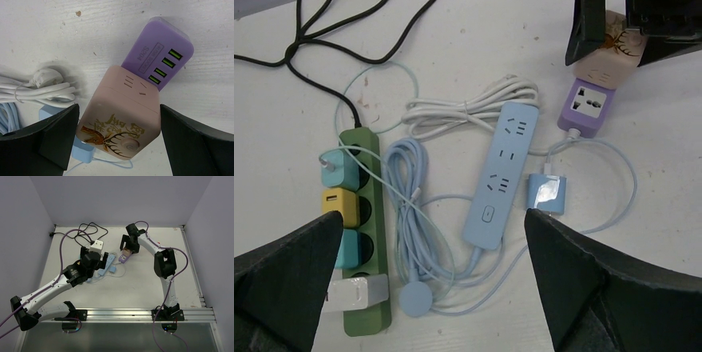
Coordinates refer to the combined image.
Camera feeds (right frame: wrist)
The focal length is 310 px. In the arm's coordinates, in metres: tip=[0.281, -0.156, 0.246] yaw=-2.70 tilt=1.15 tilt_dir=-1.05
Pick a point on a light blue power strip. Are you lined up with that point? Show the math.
Light blue power strip: pixel (502, 176)
Going straight down, the gripper lands at: (478, 240)
Error right in the picture ≈ 0.030 m
Error up in the picture ≈ 0.071 m
Picture right, in the arm's axes = (cos(yaw), sin(yaw)) = (cos(-2.70), sin(-2.70)) = (-0.904, -0.427)
Picture up, in the arm's axes = (-sin(yaw), cos(yaw)) = (0.427, -0.904)
Move = error right × picture right + error up × picture up = 0.030 × (-0.904, -0.427) + 0.071 × (0.427, -0.904) = (0.003, -0.077) m
New position = tip + move = (0.281, -0.156) + (0.003, -0.077) = (0.284, -0.233) m
Length of the move = √(0.003² + (-0.077)²) = 0.077 m
Lined up (within 0.02 m)? 0.077 ≥ 0.02, so no
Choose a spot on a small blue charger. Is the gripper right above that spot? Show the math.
Small blue charger: pixel (548, 194)
Going straight down, the gripper lands at: (478, 240)
Error right in the picture ≈ 0.080 m
Error up in the picture ≈ 0.050 m
Picture right, in the arm's axes = (cos(yaw), sin(yaw)) = (cos(-2.70), sin(-2.70)) = (-0.904, -0.427)
Picture up, in the arm's axes = (-sin(yaw), cos(yaw)) = (0.427, -0.904)
Move = error right × picture right + error up × picture up = 0.080 × (-0.904, -0.427) + 0.050 × (0.427, -0.904) = (-0.051, -0.079) m
New position = tip + move = (0.281, -0.156) + (-0.051, -0.079) = (0.230, -0.235) m
Length of the move = √((-0.051)² + (-0.079)²) = 0.094 m
Lined up (within 0.02 m)? 0.094 ≥ 0.02, so no
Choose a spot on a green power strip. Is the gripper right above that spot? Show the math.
Green power strip: pixel (377, 217)
Going straight down, the gripper lands at: (478, 240)
Error right in the picture ≈ -0.123 m
Error up in the picture ≈ 0.029 m
Picture right, in the arm's axes = (cos(yaw), sin(yaw)) = (cos(-2.70), sin(-2.70)) = (-0.904, -0.427)
Picture up, in the arm's axes = (-sin(yaw), cos(yaw)) = (0.427, -0.904)
Move = error right × picture right + error up × picture up = -0.123 × (-0.904, -0.427) + 0.029 × (0.427, -0.904) = (0.124, 0.026) m
New position = tip + move = (0.281, -0.156) + (0.124, 0.026) = (0.405, -0.130) m
Length of the move = √(0.124² + 0.026²) = 0.127 m
Lined up (within 0.02 m)? 0.127 ≥ 0.02, so no
